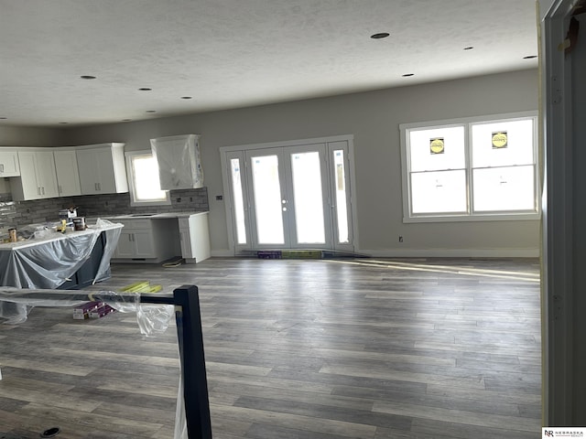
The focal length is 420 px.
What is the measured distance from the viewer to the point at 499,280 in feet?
16.9

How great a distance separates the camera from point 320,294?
5141mm

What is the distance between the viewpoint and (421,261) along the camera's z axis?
649cm

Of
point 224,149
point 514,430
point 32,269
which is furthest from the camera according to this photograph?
point 224,149

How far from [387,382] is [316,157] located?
4.76 m

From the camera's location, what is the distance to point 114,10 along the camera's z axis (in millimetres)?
2861

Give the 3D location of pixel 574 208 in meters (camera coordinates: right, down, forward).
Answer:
(1.11, -0.05, 1.64)

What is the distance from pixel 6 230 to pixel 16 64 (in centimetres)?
453

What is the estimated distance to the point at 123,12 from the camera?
2.90 m

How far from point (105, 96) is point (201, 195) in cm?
274

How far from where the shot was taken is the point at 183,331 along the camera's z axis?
1.88m

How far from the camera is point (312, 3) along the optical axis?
118 inches

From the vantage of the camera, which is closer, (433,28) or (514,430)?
(514,430)

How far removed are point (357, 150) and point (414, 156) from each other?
2.98ft

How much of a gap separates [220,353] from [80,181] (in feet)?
20.7

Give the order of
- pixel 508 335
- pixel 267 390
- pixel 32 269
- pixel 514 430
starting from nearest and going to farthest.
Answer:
pixel 514 430, pixel 267 390, pixel 508 335, pixel 32 269

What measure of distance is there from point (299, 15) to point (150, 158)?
5.81 metres

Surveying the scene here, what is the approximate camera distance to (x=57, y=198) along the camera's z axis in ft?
28.0

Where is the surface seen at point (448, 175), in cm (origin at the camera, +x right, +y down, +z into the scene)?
(242, -69, 652)

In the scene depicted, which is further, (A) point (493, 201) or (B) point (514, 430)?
(A) point (493, 201)

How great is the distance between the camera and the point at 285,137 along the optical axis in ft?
23.8

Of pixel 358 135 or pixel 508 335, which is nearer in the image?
pixel 508 335

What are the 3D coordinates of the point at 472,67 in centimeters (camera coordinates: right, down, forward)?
(235, -199, 546)
